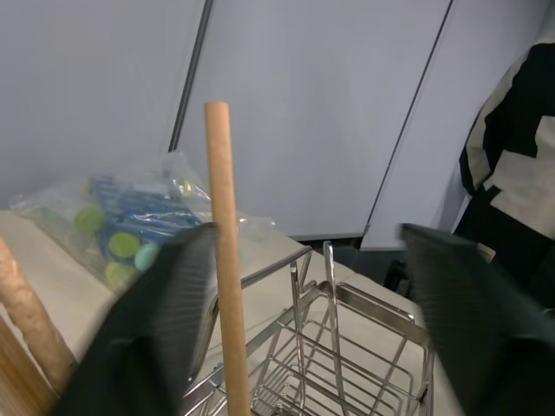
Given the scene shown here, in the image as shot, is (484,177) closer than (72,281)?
No

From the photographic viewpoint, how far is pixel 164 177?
59.3 centimetres

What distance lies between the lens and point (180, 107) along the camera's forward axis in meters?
0.954

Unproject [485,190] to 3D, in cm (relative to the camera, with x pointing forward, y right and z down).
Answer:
(79.5, 48.9, -4.5)

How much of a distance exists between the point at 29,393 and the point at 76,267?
40.6 cm

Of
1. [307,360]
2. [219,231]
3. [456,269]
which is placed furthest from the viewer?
[307,360]

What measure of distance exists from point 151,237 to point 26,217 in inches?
9.34

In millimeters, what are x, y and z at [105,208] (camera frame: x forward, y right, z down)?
(447, -225, -1)

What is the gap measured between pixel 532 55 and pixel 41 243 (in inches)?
40.95

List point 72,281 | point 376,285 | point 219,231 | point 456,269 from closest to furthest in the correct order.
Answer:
point 456,269 → point 219,231 → point 72,281 → point 376,285

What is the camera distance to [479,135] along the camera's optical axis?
0.856 m

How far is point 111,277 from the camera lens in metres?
0.409

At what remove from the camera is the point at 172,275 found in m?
0.072

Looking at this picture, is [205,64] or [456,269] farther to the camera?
[205,64]

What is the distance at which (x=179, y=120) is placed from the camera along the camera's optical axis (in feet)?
3.173

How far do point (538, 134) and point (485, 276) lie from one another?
844mm

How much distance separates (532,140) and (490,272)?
84.4cm

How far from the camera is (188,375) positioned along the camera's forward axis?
0.079 meters

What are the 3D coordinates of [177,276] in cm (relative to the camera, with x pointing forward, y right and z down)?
(7.3, -2.1, 1.4)

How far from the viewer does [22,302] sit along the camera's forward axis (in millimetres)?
76

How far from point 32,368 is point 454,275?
100 mm

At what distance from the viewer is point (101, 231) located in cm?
41.5
